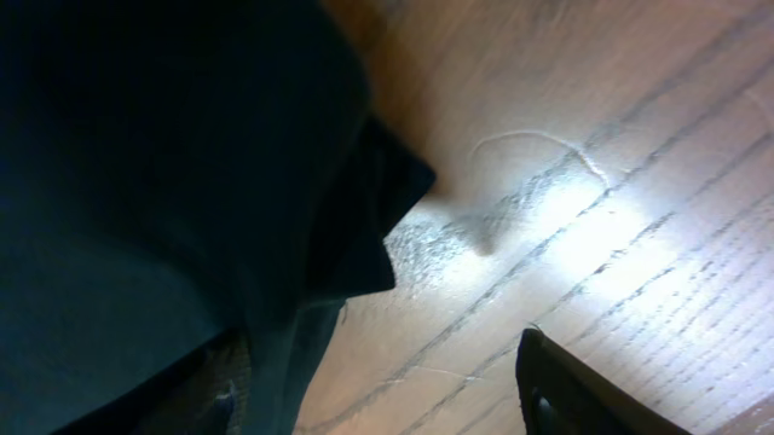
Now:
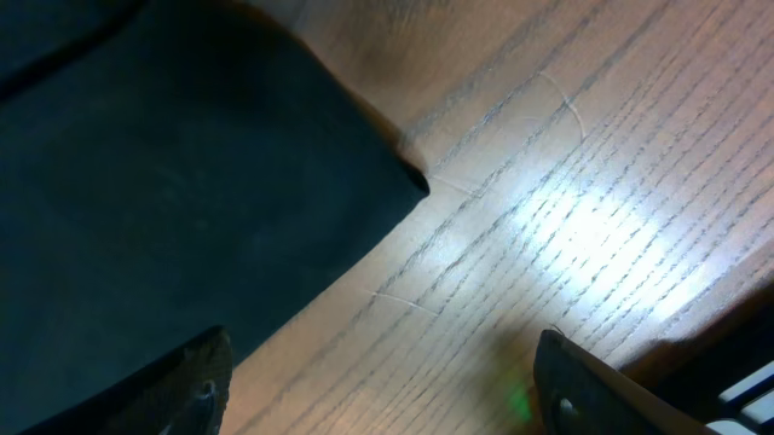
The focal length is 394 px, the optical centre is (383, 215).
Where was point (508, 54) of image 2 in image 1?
[701, 67]
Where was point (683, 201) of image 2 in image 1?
out of view
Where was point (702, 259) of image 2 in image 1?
out of view
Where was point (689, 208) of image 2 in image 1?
out of view
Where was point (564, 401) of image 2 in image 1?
on the gripper
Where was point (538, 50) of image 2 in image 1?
[747, 59]
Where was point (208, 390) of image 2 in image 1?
on the gripper
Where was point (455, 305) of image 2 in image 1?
hidden
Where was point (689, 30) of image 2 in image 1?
out of view
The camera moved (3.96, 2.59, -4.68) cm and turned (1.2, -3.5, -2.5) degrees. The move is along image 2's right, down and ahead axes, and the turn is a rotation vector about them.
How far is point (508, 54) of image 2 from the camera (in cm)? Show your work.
Same point in image 1: (701, 67)
Lens distortion: small
With the camera's turn undone = (701, 67) rotated by (-1.2, 3.5, 2.5) degrees = (747, 84)
Shift in x = 747 - 508 = 239 px
Pixels from centre = 747 - 383 = 364 px
Depth = (focal length × move right - pixels from centre × move ahead) / shift = (394 × 3.96 - 364 × (-4.68)) / 239 = (1560.24 - (-1703.52)) / 239 = 3263.76 / 239 = 13.7 cm
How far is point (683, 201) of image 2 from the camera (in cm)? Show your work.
Same point in image 1: out of view, so can't triangulate
Depth by eye ≈ 15.0 cm
